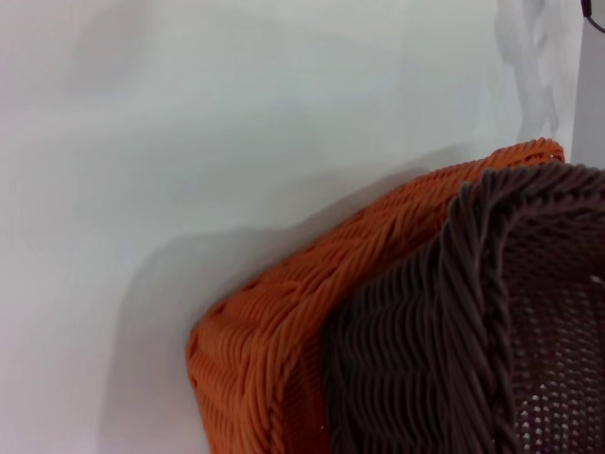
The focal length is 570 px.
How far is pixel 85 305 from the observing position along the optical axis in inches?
9.92

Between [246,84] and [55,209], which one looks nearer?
[55,209]

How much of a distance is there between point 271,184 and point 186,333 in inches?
3.64

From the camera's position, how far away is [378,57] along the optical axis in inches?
14.52

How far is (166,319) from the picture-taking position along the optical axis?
285 millimetres

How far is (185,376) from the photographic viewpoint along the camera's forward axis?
0.300m

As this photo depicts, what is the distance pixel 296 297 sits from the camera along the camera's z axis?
0.827 feet

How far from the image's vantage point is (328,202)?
0.359 m

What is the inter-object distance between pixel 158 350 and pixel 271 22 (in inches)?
6.97

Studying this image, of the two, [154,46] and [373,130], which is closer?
[154,46]

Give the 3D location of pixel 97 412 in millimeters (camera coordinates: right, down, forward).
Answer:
(-97, 85, 266)

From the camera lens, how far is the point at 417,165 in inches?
16.78

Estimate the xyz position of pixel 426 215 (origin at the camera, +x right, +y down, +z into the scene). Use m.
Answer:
(0.060, -0.007, 0.290)

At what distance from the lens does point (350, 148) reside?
365 millimetres

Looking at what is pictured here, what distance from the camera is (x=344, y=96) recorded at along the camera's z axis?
1.154 feet

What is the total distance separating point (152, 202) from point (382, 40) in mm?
191

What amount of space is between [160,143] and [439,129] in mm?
245

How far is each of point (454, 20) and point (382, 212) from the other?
0.614ft

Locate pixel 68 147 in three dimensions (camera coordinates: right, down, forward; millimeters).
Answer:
(-97, -33, 234)

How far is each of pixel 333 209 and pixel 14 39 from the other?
20.4cm

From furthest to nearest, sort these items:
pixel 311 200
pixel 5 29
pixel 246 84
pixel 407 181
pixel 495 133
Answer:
pixel 495 133
pixel 407 181
pixel 311 200
pixel 246 84
pixel 5 29

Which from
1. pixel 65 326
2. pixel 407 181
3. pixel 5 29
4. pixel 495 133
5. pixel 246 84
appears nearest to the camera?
pixel 5 29

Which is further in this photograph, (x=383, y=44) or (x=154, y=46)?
(x=383, y=44)
